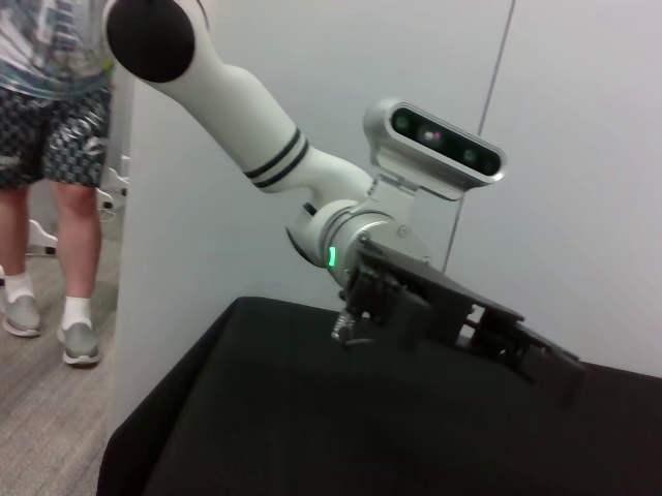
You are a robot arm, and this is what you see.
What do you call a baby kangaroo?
A joey
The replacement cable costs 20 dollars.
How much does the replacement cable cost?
20 dollars
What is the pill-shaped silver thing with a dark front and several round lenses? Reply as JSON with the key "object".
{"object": "camera"}
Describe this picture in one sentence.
A white robot arm with a camera and a dark gripper reaches over a black-covered surface in front of a pale wall, while a person in patterned shorts stands at the left.
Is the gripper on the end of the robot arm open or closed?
Hard to tell, it's blurry
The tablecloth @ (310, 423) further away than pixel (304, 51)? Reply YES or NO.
NO
